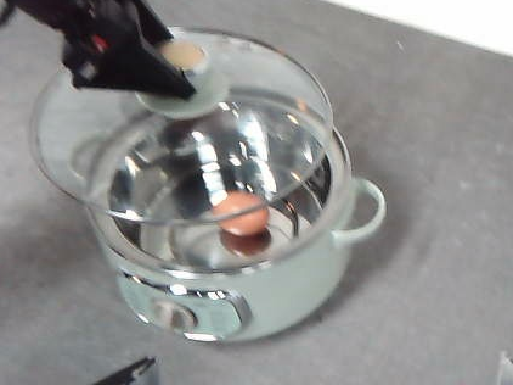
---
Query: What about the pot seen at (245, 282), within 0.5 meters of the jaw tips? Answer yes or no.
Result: Yes.
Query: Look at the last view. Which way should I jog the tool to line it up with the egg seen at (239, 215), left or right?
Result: Left.
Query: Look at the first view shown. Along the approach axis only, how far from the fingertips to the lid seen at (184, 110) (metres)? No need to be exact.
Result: 0.41 meters.
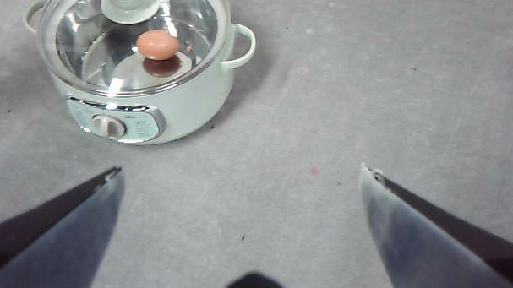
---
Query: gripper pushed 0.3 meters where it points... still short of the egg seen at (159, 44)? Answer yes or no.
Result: Yes.
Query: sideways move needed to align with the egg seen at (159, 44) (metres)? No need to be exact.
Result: Left: 0.12 meters.
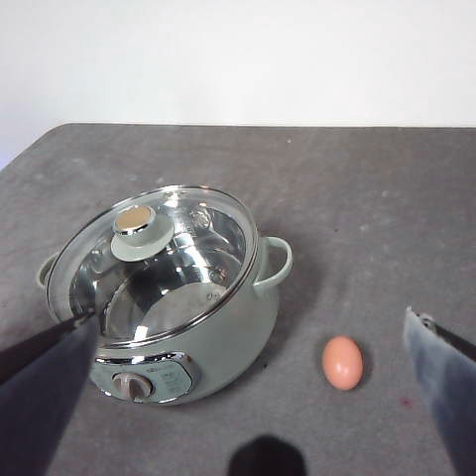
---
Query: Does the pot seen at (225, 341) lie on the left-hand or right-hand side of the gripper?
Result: Left.
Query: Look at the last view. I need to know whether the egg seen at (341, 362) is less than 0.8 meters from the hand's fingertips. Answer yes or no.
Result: Yes.
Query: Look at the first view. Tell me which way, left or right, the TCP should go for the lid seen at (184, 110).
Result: Left.
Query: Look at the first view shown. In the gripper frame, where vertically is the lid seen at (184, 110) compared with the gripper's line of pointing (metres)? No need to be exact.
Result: Up: 0.02 meters.
